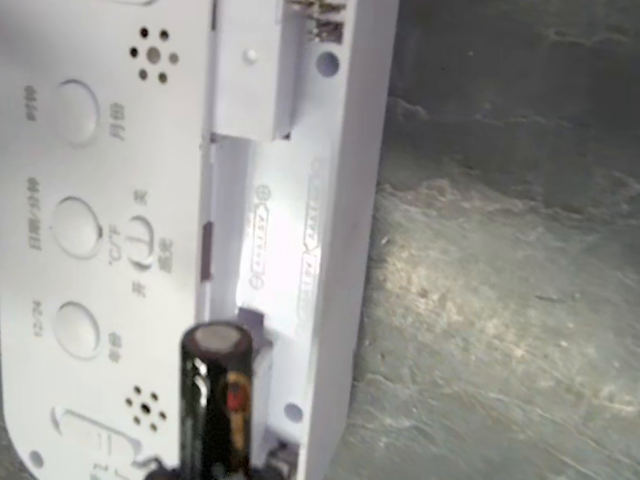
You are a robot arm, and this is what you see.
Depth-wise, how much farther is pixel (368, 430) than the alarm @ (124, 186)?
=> 6.0 centimeters
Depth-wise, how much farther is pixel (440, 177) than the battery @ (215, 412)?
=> 6.3 centimeters
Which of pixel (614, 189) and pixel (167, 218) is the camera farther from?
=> pixel (614, 189)
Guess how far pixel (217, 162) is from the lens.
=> 11.4 centimeters
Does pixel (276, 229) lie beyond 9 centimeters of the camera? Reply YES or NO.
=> YES
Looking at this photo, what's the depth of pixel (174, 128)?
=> 11.2 centimeters
